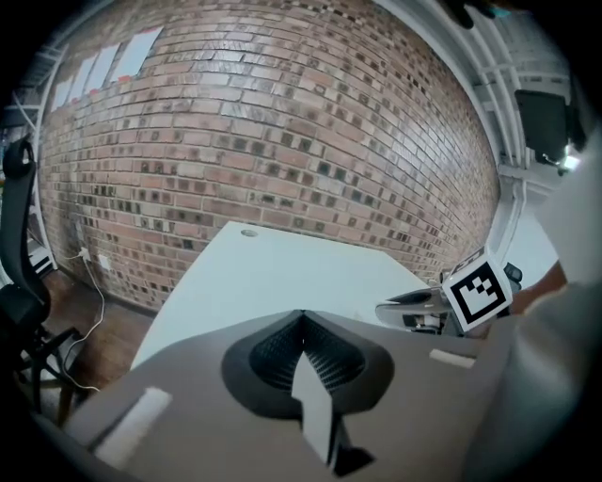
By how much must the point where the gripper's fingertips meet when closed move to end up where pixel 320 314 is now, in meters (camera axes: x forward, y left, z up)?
(-0.012, -0.007, -0.002)

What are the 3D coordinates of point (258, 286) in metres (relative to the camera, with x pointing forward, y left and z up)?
(0.252, 0.078, -0.087)

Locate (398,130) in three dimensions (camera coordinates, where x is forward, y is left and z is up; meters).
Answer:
(0.503, -0.478, 0.535)

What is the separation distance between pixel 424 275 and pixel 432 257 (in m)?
0.19

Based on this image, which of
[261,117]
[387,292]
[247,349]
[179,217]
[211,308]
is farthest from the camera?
[179,217]

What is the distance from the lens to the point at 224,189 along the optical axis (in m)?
0.48

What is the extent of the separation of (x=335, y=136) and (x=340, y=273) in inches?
20.32

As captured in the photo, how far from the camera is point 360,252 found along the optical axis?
611 millimetres

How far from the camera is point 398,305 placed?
0.18 metres

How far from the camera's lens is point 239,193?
498mm

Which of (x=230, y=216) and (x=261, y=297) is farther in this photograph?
(x=230, y=216)

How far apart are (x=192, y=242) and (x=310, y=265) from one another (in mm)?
515

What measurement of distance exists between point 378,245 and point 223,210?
793 millimetres

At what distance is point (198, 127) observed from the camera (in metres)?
0.36

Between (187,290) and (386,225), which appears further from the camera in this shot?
(386,225)

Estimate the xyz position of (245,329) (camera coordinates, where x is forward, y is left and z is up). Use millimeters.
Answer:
(75, 33, -54)

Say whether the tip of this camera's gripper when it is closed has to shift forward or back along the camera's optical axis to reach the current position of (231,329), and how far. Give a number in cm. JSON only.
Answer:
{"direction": "back", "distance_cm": 3.6}

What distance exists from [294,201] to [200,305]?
0.47 m

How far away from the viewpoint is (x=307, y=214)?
1.928 feet

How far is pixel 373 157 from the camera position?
54.2 centimetres

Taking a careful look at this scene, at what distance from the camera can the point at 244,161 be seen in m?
0.46

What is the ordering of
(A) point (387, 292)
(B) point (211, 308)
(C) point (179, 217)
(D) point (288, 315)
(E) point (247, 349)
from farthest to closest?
(C) point (179, 217) > (A) point (387, 292) > (B) point (211, 308) > (D) point (288, 315) > (E) point (247, 349)

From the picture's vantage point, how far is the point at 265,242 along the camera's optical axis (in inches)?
17.24

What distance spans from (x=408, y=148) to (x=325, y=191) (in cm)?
53.0

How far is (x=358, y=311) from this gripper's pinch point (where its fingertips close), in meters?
0.21

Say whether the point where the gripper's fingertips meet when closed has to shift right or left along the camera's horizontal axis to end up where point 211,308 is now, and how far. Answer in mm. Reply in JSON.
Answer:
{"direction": "left", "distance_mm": 137}

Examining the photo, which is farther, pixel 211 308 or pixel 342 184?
pixel 342 184
